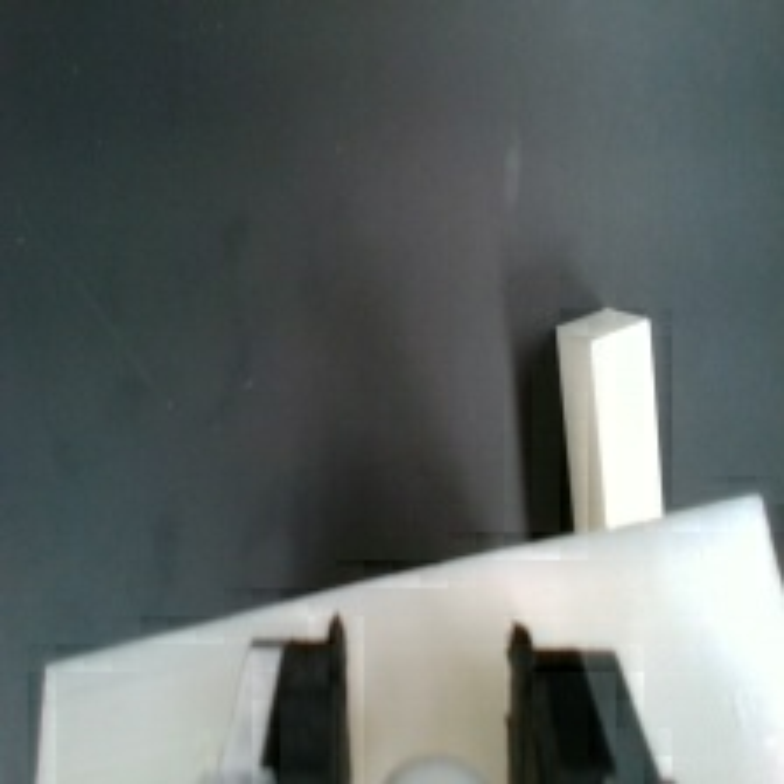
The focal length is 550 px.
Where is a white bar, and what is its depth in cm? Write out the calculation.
Location: (607, 358)
Opposite edges: (564, 422), (655, 415)
Span in the image = sqrt((655 - 564)**2 + (422 - 415)**2) = 91 px
Actual span ~ 3.3 cm
Depth = focal length * actual span / span in the image = 550 * 3.3 / 91 = 19.9 cm
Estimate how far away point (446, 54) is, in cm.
20.1
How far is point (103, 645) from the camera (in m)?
0.20
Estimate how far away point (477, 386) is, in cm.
21.2
